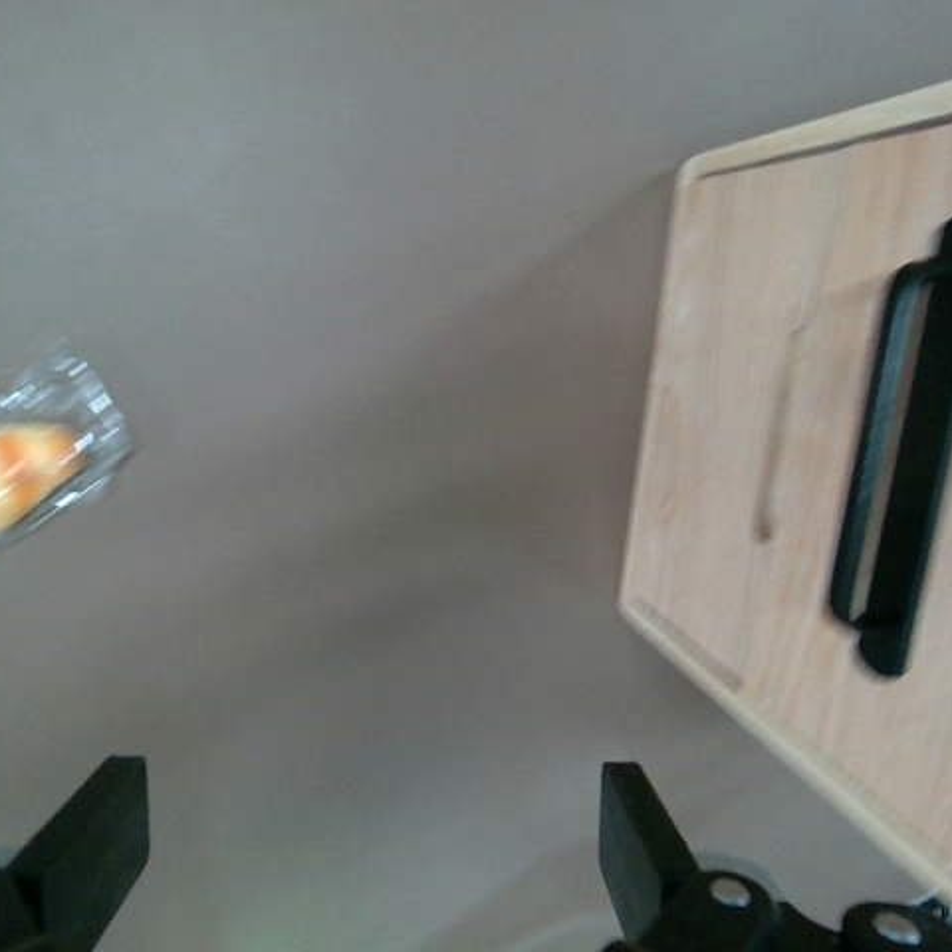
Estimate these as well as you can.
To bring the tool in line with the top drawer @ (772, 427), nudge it right.
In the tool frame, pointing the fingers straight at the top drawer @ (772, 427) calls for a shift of 21 cm to the right and 4 cm up.
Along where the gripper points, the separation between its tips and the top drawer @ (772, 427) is 28 cm.
